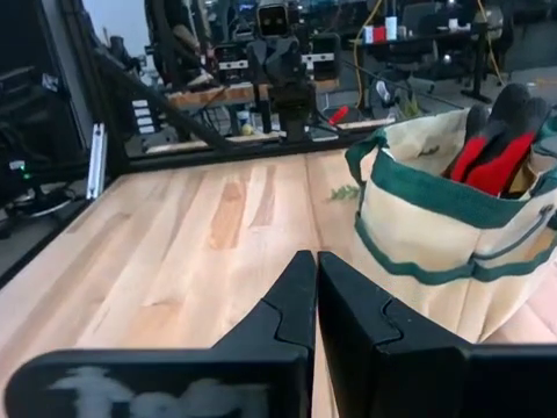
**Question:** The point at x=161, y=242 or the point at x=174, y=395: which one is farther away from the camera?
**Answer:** That's the point at x=161, y=242.

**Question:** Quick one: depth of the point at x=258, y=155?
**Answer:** About 29.7 inches from the camera.

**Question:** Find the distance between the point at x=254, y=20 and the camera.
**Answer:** Approximately 21.6 inches.

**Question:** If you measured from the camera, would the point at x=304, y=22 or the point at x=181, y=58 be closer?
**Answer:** Looks like the point at x=304, y=22.

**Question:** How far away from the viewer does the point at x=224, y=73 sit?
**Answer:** Looks like 22.5 inches.

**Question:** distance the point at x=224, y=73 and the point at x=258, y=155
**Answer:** Approximately 8.3 inches.

